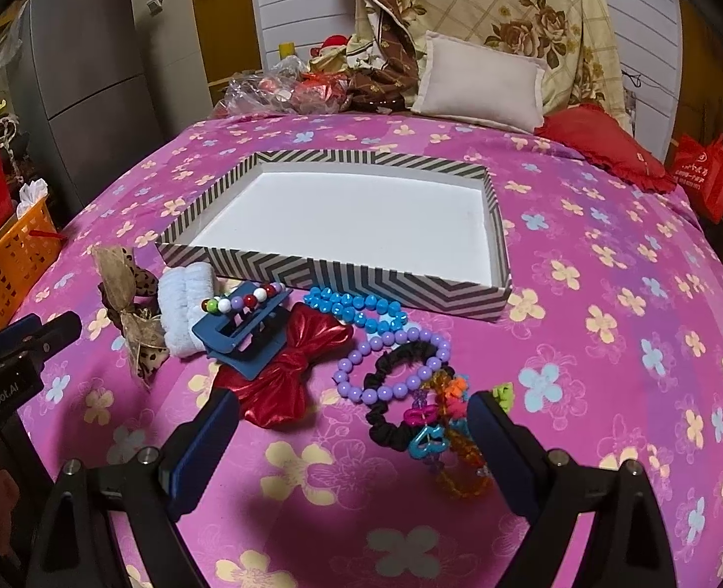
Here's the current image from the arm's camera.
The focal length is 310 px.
Compute the depth of the spot at pixel (469,425) in camera coordinates. Give it in centimeters. -> 10.4 cm
Distance of the spot at pixel (285,273) from the lens (centimeters)? -> 23.8 cm
For this image, is the camera closer to the spot at pixel (283,114) or not, when compared with the spot at pixel (277,355)? Write 1 for yes and 0 for no. -> 0
Quick check: how far is the spot at pixel (277,355) from the spot at pixel (469,425) (centimeters)? -> 13.0 cm
I'd like the distance from the camera to the spot at pixel (574,399). Give it in centimeters. -> 16.9 cm
For this image, determine the depth of the spot at pixel (419,245). Give it in centimeters. -> 28.5 cm
